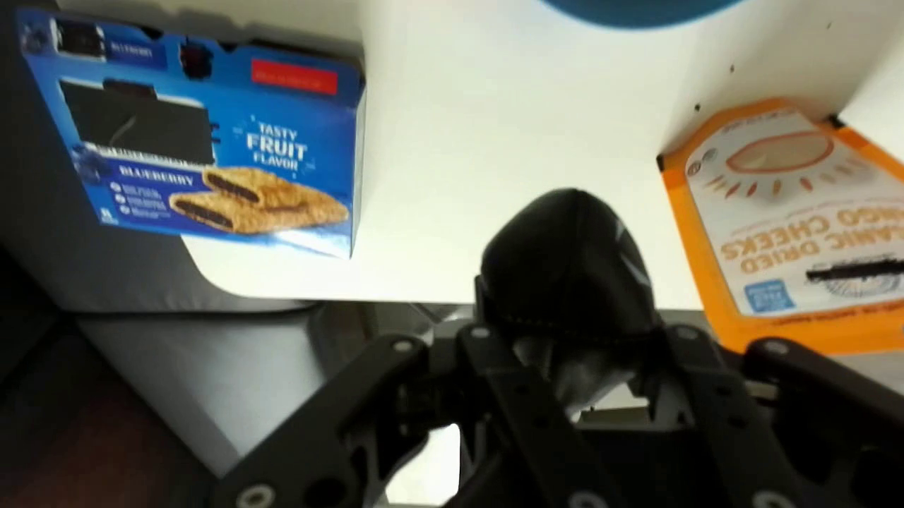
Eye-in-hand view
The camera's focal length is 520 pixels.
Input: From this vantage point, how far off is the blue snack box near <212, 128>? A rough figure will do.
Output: Looks like 0.34 meters.
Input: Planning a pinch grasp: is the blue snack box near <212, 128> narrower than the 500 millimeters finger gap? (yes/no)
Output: Yes.
